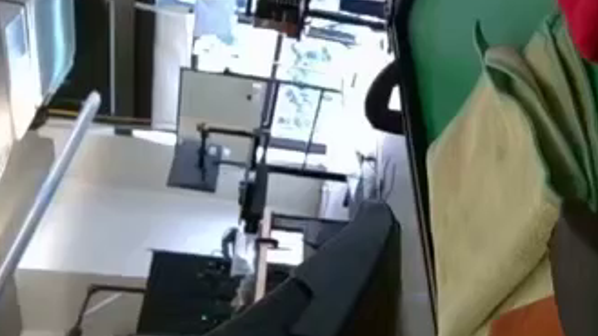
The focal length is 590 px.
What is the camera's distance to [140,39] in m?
4.818

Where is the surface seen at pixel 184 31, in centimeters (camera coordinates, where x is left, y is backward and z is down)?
(85.3, -473.1, -105.6)

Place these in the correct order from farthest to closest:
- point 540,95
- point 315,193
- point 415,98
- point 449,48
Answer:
point 315,193 > point 415,98 > point 449,48 > point 540,95

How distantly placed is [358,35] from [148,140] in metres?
1.994

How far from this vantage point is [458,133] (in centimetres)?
47.0

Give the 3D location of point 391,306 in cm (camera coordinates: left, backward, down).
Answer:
(-1.4, -9.1, 2.1)

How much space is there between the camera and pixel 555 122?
0.319 meters

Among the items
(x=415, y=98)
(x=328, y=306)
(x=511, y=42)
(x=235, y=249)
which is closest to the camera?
(x=328, y=306)

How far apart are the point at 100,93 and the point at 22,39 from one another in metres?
0.706

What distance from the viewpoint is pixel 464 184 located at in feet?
1.449

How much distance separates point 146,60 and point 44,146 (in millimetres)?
984

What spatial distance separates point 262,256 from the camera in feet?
13.177

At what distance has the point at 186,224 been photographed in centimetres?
495.6

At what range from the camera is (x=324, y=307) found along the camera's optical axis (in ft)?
0.222

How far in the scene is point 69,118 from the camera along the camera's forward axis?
5124 millimetres

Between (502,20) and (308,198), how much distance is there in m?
4.692

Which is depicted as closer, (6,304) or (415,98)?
(415,98)

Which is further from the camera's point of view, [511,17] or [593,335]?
[511,17]

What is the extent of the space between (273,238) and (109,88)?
6.225 ft

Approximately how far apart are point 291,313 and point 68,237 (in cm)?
511.1

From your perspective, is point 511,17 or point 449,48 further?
point 449,48

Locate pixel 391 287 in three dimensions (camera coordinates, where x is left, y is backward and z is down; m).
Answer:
(-0.014, -0.089, 0.018)

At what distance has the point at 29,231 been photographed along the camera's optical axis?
15.245 ft
